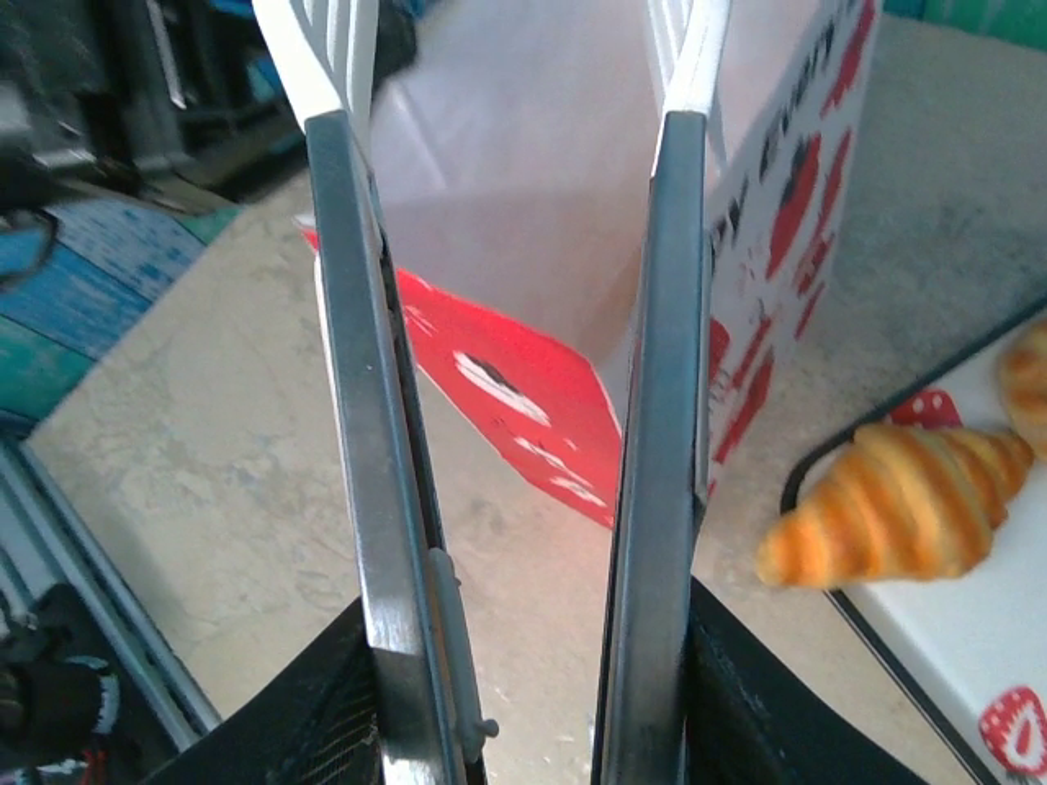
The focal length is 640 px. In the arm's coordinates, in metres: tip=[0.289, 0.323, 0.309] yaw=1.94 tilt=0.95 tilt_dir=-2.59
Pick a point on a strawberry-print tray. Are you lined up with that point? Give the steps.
Strawberry-print tray: pixel (961, 645)
Going straight down, the gripper lands at: (670, 668)
Gap right in the picture ≈ 0.146 m
Gap up in the picture ≈ 0.009 m
Picture right, in the arm's axes = (cos(yaw), sin(yaw)) = (cos(1.94), sin(1.94)) = (-0.361, 0.933)
Picture up, in the arm's axes = (-sin(yaw), cos(yaw)) = (-0.933, -0.361)
Move = gap right × picture right + gap up × picture up = 0.146 × (-0.361, 0.933) + 0.009 × (-0.933, -0.361) = (-0.061, 0.133) m
New position = tip + move = (0.289, 0.323) + (-0.061, 0.133) = (0.228, 0.456) m
Length of the move = √((-0.061)² + 0.133²) = 0.146 m
Lined up (within 0.02 m)? 0.146 ≥ 0.02, so no
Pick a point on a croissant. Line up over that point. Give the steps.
Croissant: pixel (910, 506)
Going straight down, the gripper lands at: (670, 668)
Gap right in the picture ≈ 0.124 m
Gap up in the picture ≈ 0.069 m
Picture right, in the arm's axes = (cos(yaw), sin(yaw)) = (cos(1.94), sin(1.94)) = (-0.361, 0.933)
Picture up, in the arm's axes = (-sin(yaw), cos(yaw)) = (-0.933, -0.361)
Move = gap right × picture right + gap up × picture up = 0.124 × (-0.361, 0.933) + 0.069 × (-0.933, -0.361) = (-0.109, 0.091) m
New position = tip + move = (0.289, 0.323) + (-0.109, 0.091) = (0.180, 0.414) m
Length of the move = √((-0.109)² + 0.091²) = 0.142 m
Lined up already (within 0.02 m)? 0.142 ≥ 0.02, so no
